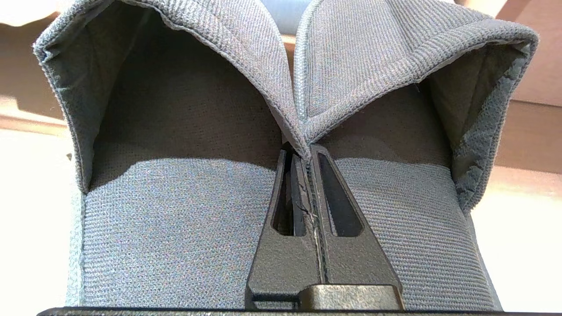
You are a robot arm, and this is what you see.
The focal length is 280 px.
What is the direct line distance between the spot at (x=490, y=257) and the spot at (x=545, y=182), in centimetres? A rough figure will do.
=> about 41 cm
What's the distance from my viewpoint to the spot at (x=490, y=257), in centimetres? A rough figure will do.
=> about 78 cm
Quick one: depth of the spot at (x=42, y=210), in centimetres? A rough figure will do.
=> about 74 cm
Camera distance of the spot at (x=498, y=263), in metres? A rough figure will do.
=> about 0.77 m
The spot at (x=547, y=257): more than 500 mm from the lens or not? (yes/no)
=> yes
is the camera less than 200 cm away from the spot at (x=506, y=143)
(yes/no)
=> yes
